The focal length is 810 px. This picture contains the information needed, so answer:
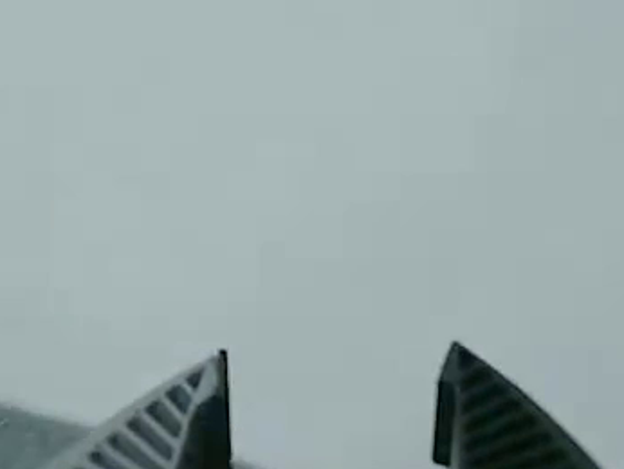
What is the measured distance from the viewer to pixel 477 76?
0.416 metres

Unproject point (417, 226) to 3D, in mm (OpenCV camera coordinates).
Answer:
(58, -4, 449)

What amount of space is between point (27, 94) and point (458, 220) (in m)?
0.247

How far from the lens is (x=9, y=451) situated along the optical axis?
0.453m

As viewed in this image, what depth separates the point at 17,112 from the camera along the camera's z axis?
1.489 ft

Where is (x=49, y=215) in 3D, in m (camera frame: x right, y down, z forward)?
(-0.153, -0.011, 0.474)

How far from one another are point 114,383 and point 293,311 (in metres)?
0.127

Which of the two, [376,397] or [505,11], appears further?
[376,397]

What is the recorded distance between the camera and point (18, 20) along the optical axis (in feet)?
1.428

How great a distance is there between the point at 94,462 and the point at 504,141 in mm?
363

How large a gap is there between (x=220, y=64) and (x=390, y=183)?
11.1 cm

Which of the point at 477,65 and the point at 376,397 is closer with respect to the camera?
the point at 477,65

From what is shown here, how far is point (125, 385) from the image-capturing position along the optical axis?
0.510 meters

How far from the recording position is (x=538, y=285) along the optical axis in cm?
45.1

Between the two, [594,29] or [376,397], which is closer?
[594,29]

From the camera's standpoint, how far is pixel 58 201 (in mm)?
470

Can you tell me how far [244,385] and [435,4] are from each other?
0.814ft

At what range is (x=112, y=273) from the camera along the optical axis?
1.585 feet

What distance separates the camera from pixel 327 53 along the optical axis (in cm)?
42.2

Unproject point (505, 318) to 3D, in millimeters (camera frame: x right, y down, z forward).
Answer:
(109, 47, 461)

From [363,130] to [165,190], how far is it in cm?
11.8
